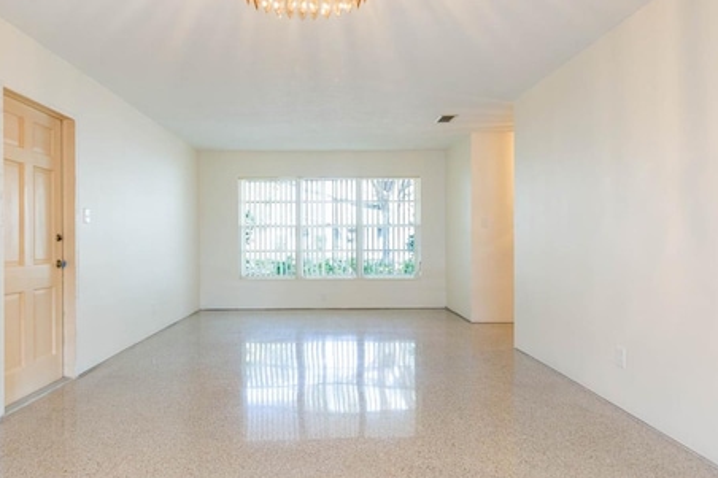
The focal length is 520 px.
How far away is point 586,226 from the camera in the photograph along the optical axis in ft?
12.8

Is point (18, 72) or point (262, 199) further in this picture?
point (262, 199)

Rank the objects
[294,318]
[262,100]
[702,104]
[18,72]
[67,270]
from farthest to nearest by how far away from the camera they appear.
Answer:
1. [294,318]
2. [262,100]
3. [67,270]
4. [18,72]
5. [702,104]

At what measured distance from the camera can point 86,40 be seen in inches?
138

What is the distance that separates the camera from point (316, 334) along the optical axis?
20.1ft

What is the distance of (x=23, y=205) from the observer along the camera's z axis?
11.9ft

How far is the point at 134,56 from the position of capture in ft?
12.5

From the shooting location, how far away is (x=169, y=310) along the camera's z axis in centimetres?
665

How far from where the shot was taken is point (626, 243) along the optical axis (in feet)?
11.1

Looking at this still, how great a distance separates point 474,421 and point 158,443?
1853mm

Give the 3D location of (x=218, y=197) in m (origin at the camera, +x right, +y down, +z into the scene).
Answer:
(-2.24, -0.66, 8.17)

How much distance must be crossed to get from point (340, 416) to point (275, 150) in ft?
18.1

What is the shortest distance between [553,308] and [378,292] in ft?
13.4

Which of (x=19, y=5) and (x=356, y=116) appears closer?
(x=19, y=5)

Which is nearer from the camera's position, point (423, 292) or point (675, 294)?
point (675, 294)

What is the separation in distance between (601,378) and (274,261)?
5618 millimetres

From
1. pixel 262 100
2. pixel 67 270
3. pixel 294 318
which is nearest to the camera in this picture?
pixel 67 270

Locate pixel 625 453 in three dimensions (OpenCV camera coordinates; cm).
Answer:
(138, 111, 275)

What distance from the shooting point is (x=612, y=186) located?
3543 mm

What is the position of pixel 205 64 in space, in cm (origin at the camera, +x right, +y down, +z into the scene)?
(-119, -136, 399)

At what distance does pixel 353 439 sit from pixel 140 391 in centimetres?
183

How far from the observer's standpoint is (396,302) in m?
8.30

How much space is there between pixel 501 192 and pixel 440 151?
1711 millimetres
